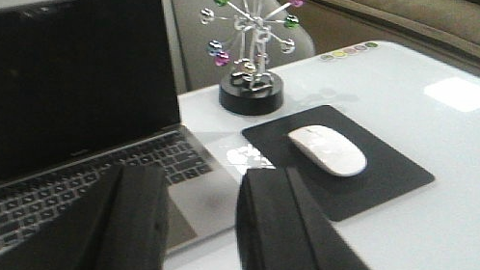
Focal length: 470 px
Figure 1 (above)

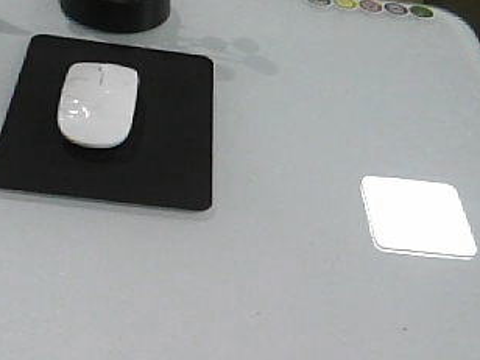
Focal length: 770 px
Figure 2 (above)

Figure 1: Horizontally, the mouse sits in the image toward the right.
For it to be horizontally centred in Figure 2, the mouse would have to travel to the right.
